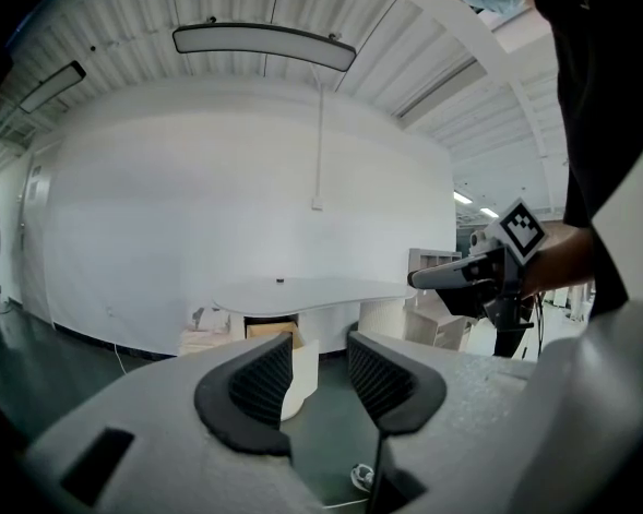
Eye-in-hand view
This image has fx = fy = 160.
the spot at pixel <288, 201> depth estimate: 1.18 m.
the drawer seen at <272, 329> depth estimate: 0.73 m.
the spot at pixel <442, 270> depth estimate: 0.18 m.
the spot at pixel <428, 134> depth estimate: 1.71 m.
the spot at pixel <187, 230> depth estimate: 0.96 m.
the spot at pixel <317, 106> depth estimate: 1.21 m.
